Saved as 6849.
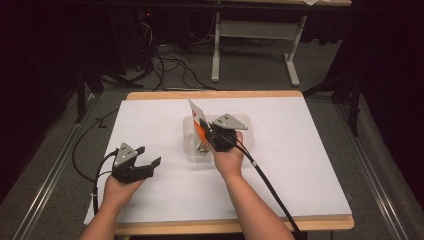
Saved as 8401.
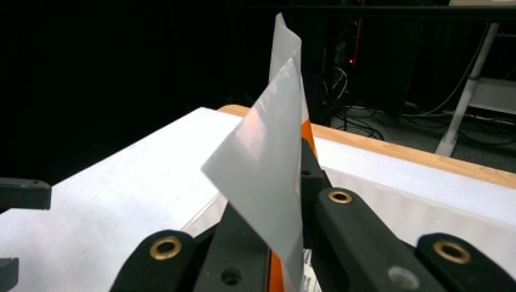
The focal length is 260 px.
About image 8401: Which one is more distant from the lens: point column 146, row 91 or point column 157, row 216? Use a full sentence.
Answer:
Looking at point column 146, row 91 and point column 157, row 216, the one further back is point column 146, row 91.
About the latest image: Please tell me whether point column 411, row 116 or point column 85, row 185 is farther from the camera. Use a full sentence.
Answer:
Of point column 411, row 116 and point column 85, row 185, the one farther from the camera is point column 411, row 116.
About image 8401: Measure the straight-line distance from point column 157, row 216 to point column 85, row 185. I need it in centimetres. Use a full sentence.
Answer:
Between point column 157, row 216 and point column 85, row 185, the distance is 13.3 cm.
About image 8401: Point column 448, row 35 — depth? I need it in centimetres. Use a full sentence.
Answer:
The range from the camera to point column 448, row 35 is 147.5 cm.
